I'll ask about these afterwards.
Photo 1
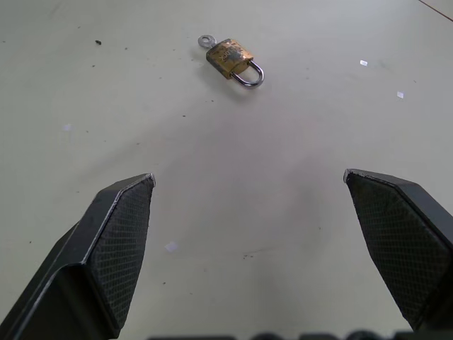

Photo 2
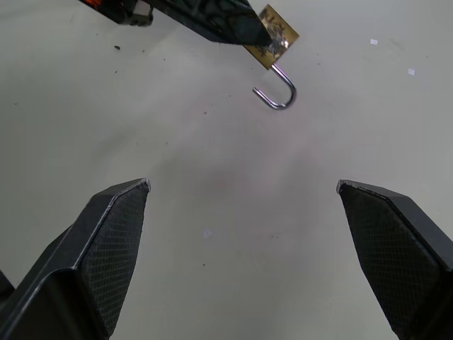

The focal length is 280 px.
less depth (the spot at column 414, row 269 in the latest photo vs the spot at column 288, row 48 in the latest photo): the spot at column 414, row 269 in the latest photo
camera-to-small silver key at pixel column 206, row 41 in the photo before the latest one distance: 17.9 centimetres
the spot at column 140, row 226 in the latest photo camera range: 9.1 centimetres
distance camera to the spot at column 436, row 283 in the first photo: 6.1 centimetres
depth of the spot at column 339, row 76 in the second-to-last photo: 16.8 centimetres
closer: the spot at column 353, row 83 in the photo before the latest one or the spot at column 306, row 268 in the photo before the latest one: the spot at column 306, row 268 in the photo before the latest one
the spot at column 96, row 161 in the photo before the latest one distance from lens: 14.1 centimetres
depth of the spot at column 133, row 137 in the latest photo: 16.3 centimetres
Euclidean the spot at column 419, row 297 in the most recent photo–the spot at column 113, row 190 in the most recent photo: 8.4 centimetres
